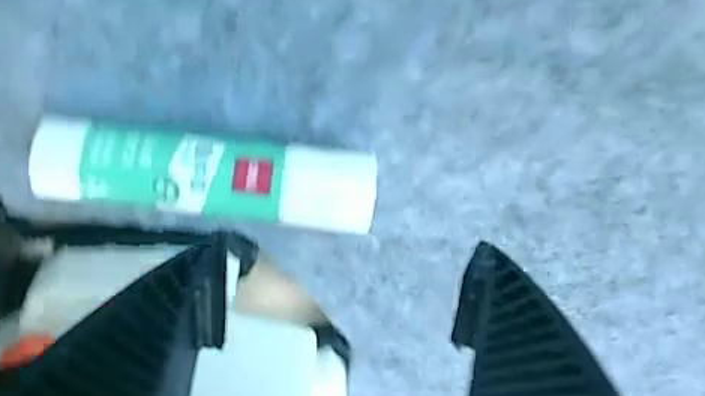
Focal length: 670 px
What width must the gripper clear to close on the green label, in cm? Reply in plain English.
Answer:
I'd put it at 1.8 centimetres.
